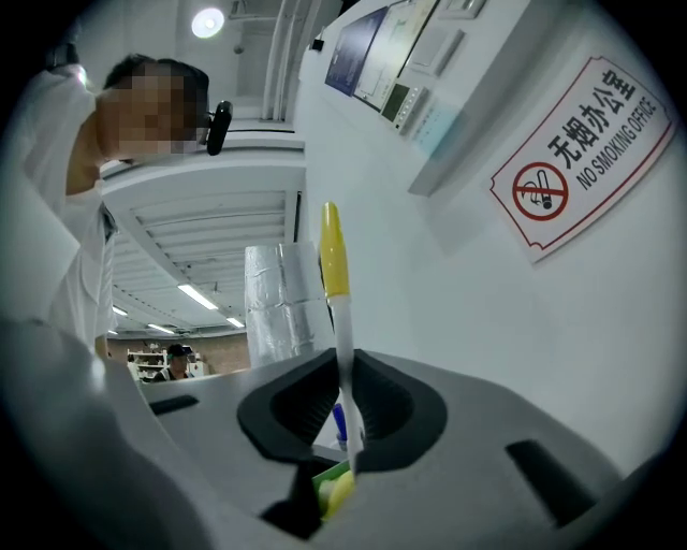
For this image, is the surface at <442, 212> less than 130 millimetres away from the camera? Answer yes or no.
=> No
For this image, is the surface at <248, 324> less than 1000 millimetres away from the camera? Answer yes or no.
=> Yes
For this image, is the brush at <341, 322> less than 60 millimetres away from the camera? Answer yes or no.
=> No
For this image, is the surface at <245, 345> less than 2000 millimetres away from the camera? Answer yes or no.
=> No
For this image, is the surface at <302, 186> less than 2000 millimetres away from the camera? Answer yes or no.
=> Yes
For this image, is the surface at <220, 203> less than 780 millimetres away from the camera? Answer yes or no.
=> No
